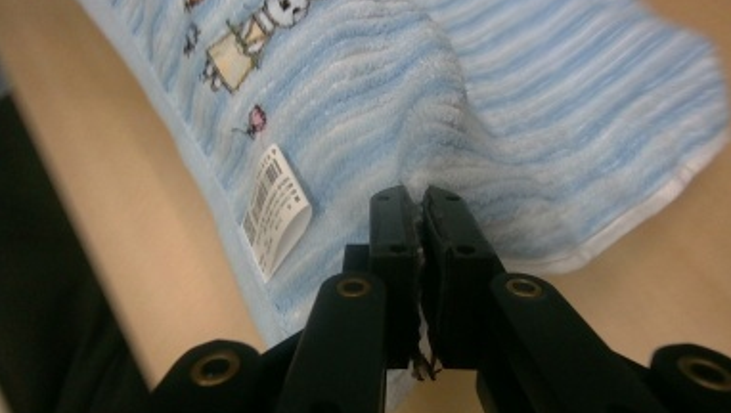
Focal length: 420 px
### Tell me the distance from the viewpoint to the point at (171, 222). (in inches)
9.0 inches

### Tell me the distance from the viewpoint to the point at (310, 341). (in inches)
2.4 inches

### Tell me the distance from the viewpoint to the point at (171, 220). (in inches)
9.1 inches

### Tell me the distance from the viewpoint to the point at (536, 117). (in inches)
8.8 inches

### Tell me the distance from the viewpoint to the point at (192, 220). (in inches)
9.0 inches

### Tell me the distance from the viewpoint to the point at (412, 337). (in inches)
3.3 inches

